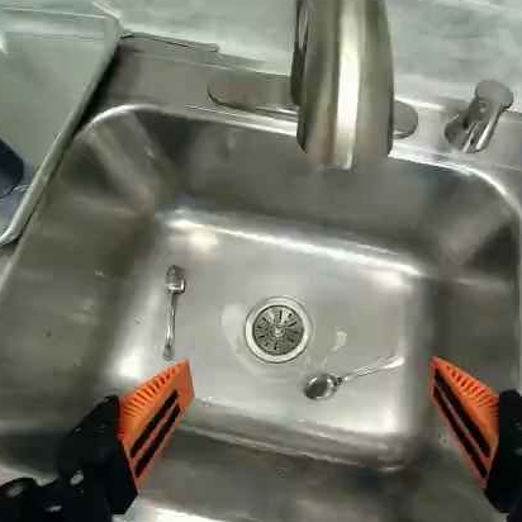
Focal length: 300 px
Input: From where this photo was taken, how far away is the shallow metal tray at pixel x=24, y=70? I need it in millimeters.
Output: 382 mm
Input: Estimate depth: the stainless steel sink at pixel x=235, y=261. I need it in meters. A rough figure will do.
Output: 0.53 m
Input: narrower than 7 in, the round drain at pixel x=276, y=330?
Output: yes
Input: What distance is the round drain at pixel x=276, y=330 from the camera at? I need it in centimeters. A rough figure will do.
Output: 51 cm
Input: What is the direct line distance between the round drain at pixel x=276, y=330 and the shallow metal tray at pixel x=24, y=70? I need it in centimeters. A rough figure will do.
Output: 49 cm
